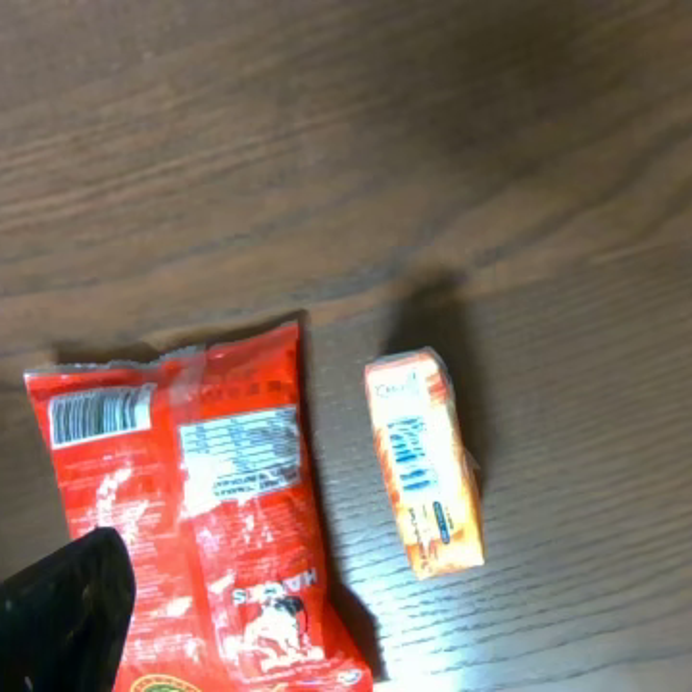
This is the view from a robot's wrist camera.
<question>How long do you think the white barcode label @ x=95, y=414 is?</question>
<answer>Roughly 3.9 cm</answer>
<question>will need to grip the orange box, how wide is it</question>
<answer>Roughly 2.8 cm</answer>
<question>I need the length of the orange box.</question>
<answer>Roughly 7.6 cm</answer>
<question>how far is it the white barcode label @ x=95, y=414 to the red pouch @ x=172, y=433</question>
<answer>Roughly 3.2 cm</answer>
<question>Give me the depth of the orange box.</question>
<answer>Roughly 20.8 cm</answer>
